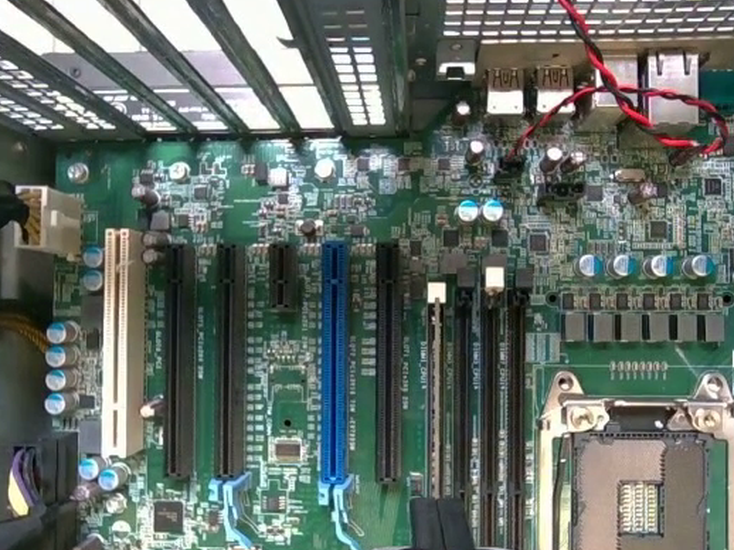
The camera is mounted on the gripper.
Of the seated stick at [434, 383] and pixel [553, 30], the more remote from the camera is the seated stick at [434, 383].
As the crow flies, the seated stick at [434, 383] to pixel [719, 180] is 5.3 inches.
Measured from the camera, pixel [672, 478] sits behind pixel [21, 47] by 1.7 inches.
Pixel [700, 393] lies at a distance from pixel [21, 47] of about 9.8 inches.
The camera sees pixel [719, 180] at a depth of 8.2 inches.
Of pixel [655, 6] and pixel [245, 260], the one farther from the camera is pixel [245, 260].
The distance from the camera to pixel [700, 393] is 8.0 inches.
